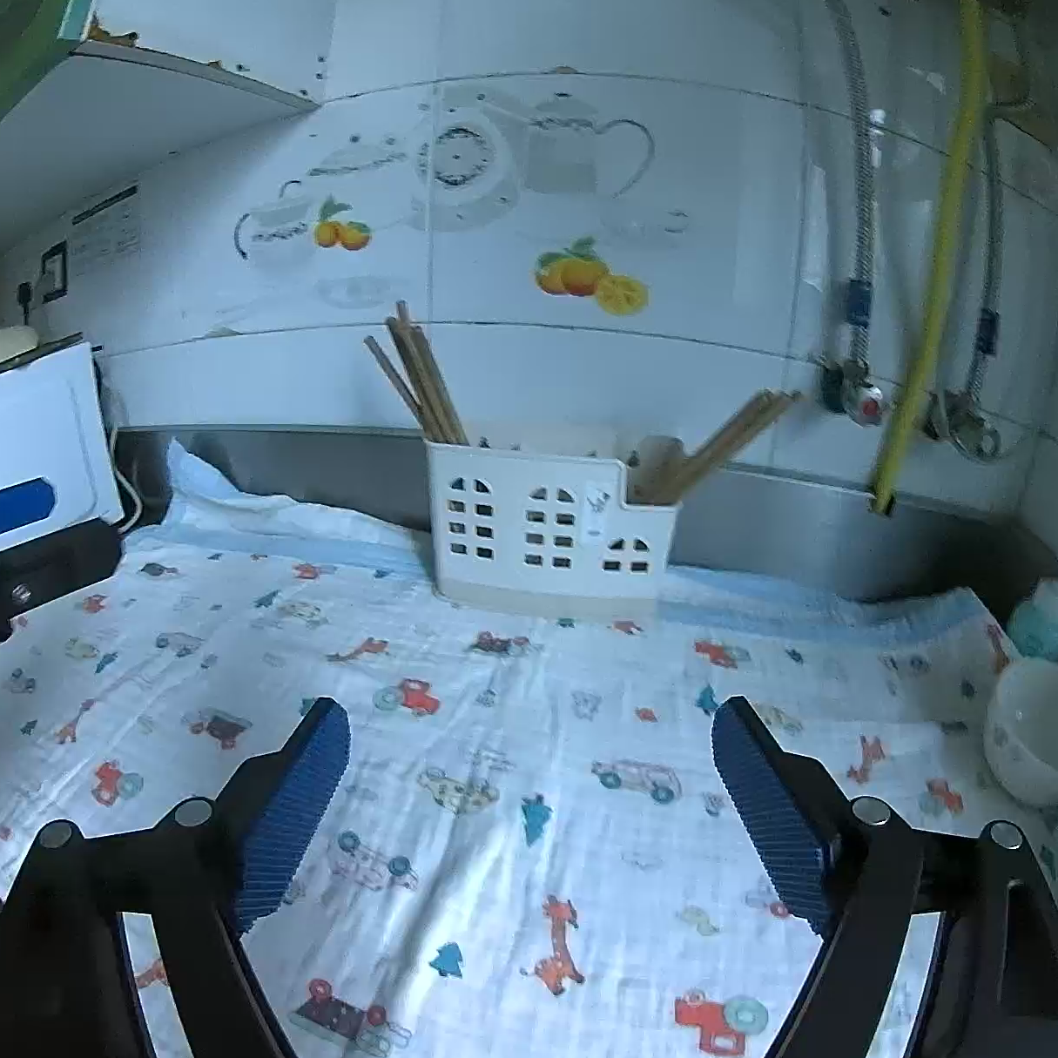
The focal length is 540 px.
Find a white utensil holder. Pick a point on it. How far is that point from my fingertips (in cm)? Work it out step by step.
Where the fingertips would meet: pixel (531, 709), depth: about 12.9 cm
White utensil holder: pixel (530, 533), depth: about 40.4 cm
Forward = object depth - fingertip depth = 40.4 - 12.9 = 27.5 cm
Right of the fingertips: about 0.2 cm
Down from the fingertips: about -5.8 cm
Total distance = sqrt(forward^2 + right^2 + down^2) = sqrt(27.5^2 + 0.2^2 + (-5.8)^2) = 28.1 cm
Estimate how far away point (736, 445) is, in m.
0.332
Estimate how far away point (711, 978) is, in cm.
18.5
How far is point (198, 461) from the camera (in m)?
0.513
